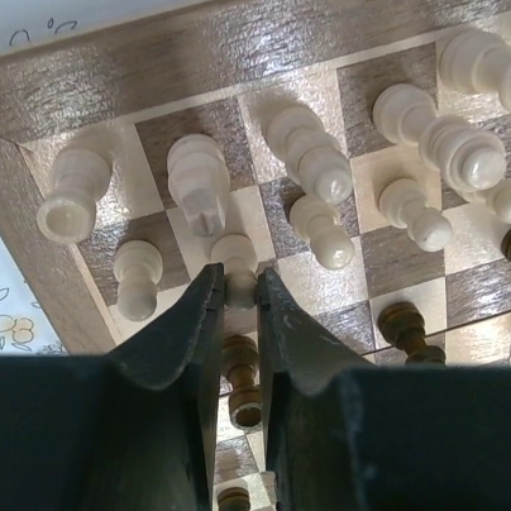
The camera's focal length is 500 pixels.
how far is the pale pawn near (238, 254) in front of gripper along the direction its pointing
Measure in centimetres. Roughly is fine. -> About 1 centimetre, forward only.
